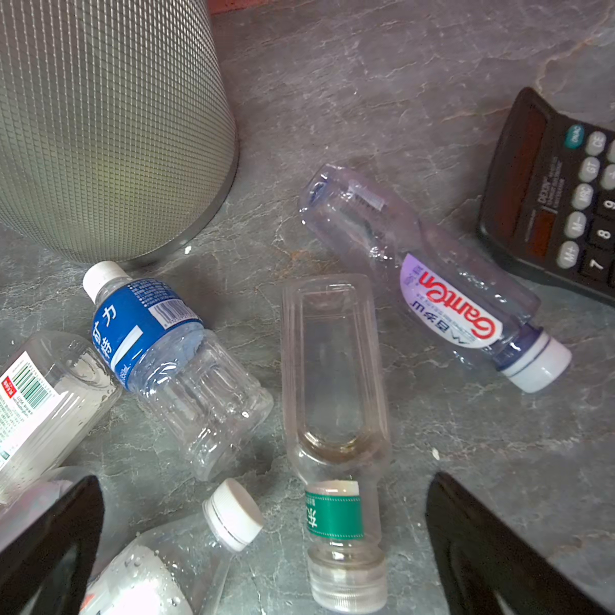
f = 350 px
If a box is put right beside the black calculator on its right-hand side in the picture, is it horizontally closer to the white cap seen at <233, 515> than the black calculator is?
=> no
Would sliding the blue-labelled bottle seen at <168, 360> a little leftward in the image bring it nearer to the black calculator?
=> no
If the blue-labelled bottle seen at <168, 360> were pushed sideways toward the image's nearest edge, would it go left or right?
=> left
